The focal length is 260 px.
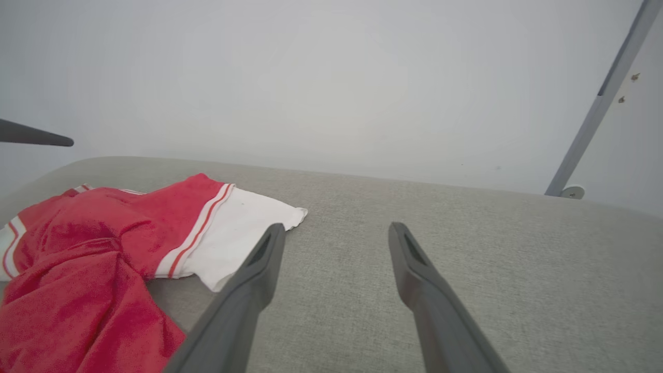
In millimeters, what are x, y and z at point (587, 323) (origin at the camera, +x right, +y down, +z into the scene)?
(208, 112, 199)

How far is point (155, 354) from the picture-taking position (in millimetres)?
170

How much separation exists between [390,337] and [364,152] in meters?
0.39

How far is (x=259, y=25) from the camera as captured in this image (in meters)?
0.44

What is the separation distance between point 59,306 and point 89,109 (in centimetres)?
68.6

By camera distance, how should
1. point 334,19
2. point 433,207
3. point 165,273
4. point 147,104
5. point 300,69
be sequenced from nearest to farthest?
point 165,273
point 433,207
point 334,19
point 300,69
point 147,104

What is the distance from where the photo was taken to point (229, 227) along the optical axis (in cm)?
30.0

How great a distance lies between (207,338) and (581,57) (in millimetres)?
555

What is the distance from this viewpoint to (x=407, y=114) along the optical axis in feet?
1.56

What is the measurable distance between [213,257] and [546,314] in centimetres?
30.1

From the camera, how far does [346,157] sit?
55.3cm

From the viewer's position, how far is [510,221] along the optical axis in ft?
0.99

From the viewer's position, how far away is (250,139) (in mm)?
580

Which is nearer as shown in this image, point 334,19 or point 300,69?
point 334,19

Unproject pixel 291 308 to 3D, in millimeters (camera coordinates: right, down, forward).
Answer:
(-33, 105, 220)

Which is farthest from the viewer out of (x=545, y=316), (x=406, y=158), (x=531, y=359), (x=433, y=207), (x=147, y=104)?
(x=147, y=104)

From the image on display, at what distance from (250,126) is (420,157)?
36.4 cm

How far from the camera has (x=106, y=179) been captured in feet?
1.42

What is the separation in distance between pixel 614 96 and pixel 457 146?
28.2 centimetres

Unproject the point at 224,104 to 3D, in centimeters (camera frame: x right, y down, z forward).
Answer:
(-22.4, -17.1, 54.1)

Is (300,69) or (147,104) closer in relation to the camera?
(300,69)

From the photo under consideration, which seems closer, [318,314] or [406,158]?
[318,314]

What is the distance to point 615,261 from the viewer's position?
0.813ft
